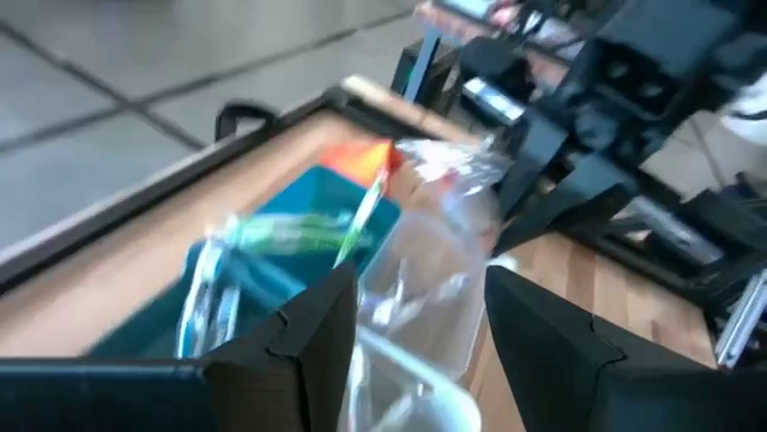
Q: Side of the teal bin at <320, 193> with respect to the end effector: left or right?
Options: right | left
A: left
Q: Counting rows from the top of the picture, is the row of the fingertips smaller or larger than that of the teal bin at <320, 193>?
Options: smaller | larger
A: larger
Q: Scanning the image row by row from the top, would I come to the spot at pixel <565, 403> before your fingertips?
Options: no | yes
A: no
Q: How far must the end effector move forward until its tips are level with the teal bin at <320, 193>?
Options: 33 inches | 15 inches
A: 15 inches
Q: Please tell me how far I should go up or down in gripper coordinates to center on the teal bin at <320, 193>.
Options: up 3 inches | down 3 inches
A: down 3 inches
